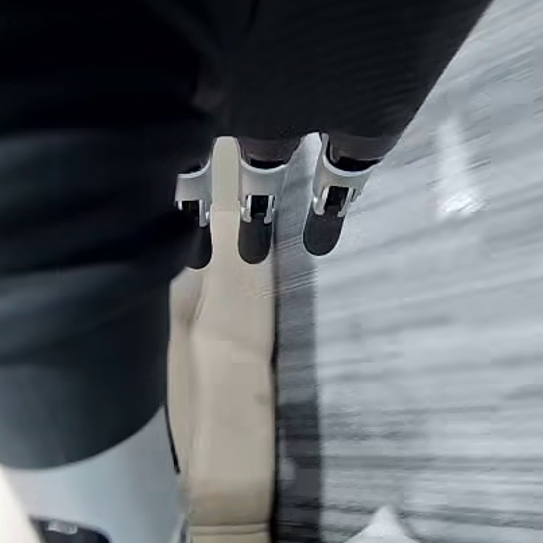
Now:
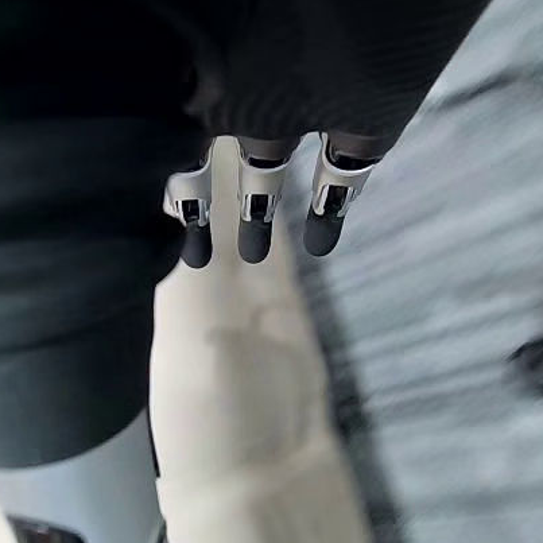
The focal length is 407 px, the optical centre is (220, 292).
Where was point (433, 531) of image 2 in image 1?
out of view
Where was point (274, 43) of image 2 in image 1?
on the gripper
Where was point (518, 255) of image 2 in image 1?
[517, 401]
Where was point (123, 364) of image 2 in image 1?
on the gripper
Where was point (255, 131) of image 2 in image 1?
on the gripper
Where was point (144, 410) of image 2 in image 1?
on the gripper
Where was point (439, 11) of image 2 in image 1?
on the gripper
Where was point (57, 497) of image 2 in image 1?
on the gripper
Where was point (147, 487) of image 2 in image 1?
on the gripper
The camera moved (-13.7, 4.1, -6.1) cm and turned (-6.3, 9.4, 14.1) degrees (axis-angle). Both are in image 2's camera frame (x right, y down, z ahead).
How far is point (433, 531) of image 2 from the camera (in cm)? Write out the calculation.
In image 1: out of view, so can't triangulate
Depth ~ 53.0 cm
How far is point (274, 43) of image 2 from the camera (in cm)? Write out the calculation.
In image 1: it moves with the camera, so can't triangulate
Depth ~ 6.2 cm
